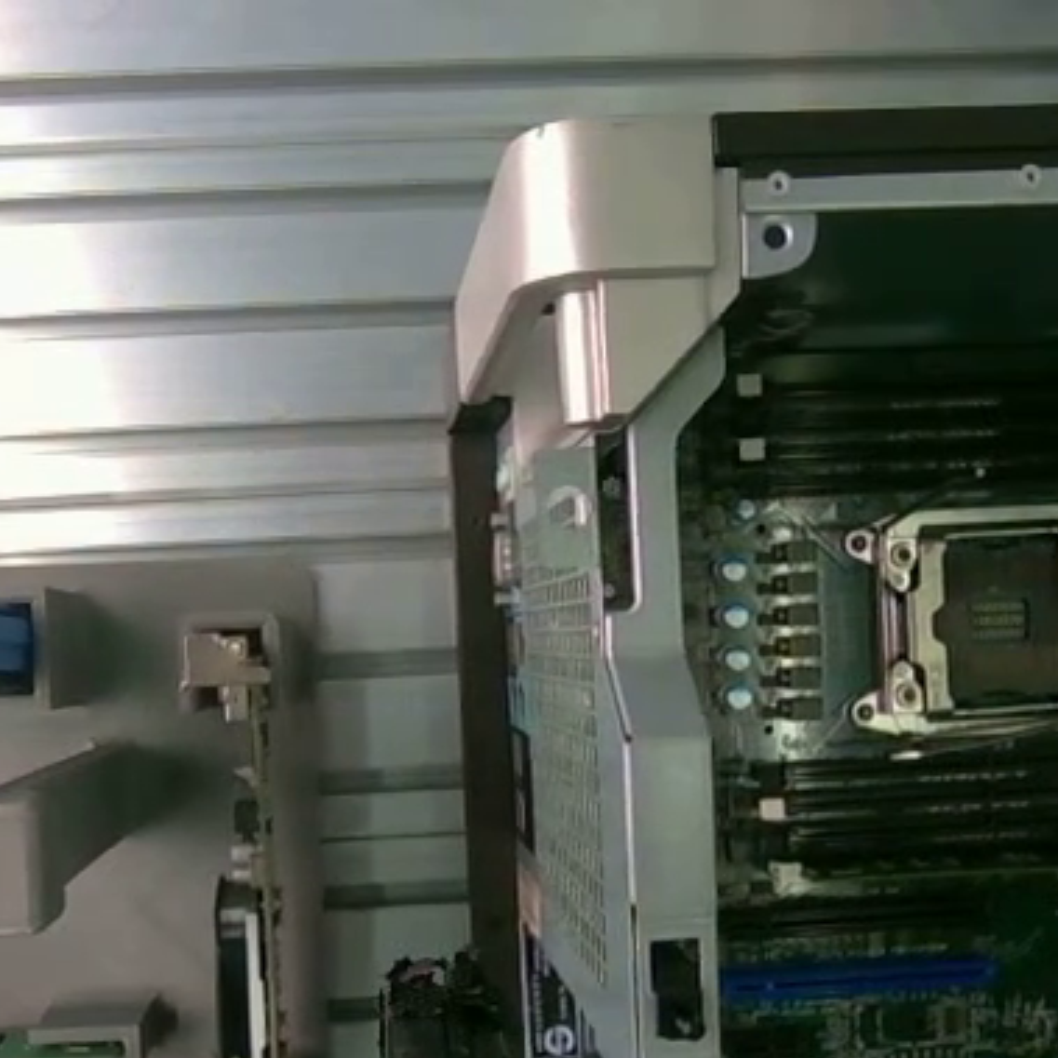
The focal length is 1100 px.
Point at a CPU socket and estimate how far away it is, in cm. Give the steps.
Location: (1000, 626)
Opposite edges: (994, 509), (1001, 733)
Apparent span = √((1001 - 994)² + (733 - 509)²) = 224 px
True span ≈ 7.4 cm
Depth = focal length × true span / apparent span = 1100 × 7.4 / 224 = 36.3 cm
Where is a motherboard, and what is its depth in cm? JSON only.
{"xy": [984, 573], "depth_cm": 36.2}
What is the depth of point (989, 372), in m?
0.36
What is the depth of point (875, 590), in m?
0.36
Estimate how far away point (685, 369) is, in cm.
22.3
